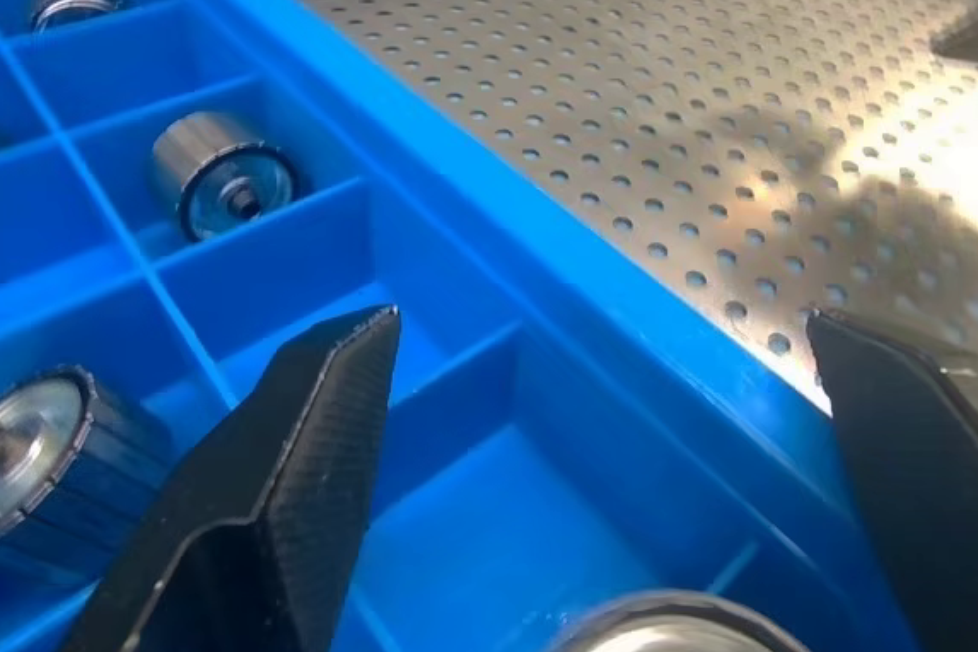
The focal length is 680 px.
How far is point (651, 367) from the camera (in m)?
0.108
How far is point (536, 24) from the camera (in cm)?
29.3
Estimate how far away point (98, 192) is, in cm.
15.2
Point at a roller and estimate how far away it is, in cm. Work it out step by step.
Pixel: (226, 171)
Opposite edges: (163, 192), (269, 145)
Span in the image = √((269 − 163)² + (192 − 145)²) = 116 px
True span ≈ 2.8 cm
Distance from the camera = focal length × true span ÷ span in the image = 680 × 2.8 ÷ 116 = 16.4 cm
